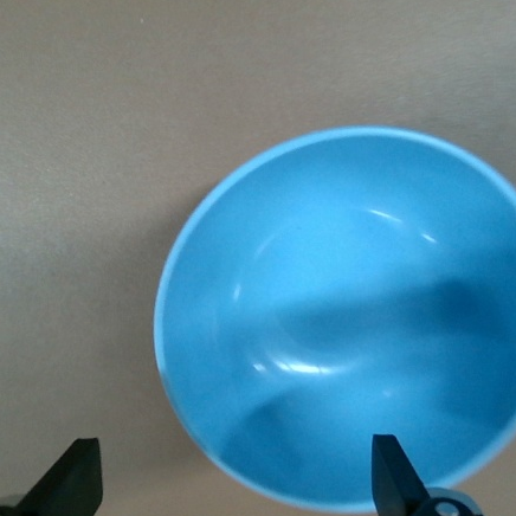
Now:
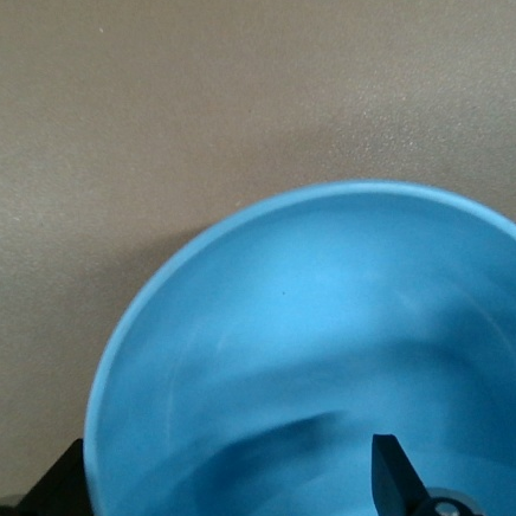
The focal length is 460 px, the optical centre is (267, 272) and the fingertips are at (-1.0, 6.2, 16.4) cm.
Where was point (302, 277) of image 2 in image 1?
[313, 213]
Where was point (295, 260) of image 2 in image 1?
[306, 202]
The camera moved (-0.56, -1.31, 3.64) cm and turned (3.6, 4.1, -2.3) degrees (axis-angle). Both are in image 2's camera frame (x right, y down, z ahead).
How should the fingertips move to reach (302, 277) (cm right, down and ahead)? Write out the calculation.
Same point in image 1: (313, 213)
Lens distortion: small
Corrected for the turn = (313, 213) rotated by (-3.6, -4.1, 2.3) degrees = (281, 244)
Disparity in y = 244 - 277 = -33 px
Pixels from centre = 244 - 272 = -28 px
Depth = (focal length × move down - pixels from centre × move ahead) / disparity = (460 × (-1.31) - (-28) × 3.64) / (-33) = (-602.6 - (-101.92)) / (-33) = -500.68 / (-33) = 15.2 cm
Right of the camera = (x - centre x) × depth / focal length = (302 - 267) × 15.2 / 460 = 1.2 cm
Down from the camera = (y - centre y) × depth / focal length = (277 - 272) × 15.2 / 460 = 0.2 cm
From the fingertips = (right, down, depth) - fingertips = (1.2, 0.2, 15.2) - (-1.0, 6.2, 16.4) = (2.2, -6.0, -1.2) cm
If I closed now, would that point be between the fingertips? no
